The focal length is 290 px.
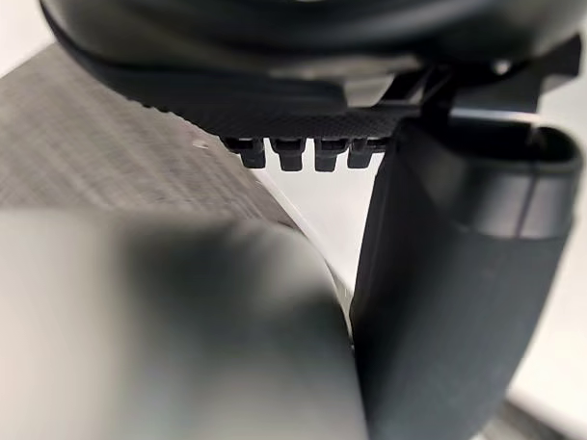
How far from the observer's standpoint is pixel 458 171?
0.135 ft

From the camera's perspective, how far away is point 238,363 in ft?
0.21

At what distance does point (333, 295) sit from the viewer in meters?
0.08

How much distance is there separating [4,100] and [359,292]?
77.8 centimetres

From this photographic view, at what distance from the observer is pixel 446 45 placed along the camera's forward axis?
0.137ft

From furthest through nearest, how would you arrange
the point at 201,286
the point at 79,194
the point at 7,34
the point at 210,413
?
the point at 79,194 → the point at 7,34 → the point at 201,286 → the point at 210,413

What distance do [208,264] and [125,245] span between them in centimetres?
2.6

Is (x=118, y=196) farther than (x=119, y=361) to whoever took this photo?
Yes

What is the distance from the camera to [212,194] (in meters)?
0.63

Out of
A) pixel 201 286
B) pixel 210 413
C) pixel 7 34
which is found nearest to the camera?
pixel 210 413

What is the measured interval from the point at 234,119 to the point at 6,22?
645 mm

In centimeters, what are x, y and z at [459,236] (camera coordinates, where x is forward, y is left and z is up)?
(4.3, -2.6, -0.3)

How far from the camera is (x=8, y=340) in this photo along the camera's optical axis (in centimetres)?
6.7

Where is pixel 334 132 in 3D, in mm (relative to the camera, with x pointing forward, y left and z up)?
(69, -10, 21)

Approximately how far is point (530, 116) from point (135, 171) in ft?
2.27

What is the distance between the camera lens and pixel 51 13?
5.2 centimetres

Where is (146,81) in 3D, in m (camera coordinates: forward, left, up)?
(0.052, 0.025, 0.024)

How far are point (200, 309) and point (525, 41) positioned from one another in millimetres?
82

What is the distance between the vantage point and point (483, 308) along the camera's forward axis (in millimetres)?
45

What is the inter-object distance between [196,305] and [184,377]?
0.69 inches

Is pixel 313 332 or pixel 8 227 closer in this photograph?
pixel 313 332

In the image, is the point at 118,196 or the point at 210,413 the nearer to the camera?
the point at 210,413

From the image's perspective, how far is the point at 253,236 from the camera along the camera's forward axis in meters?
0.08
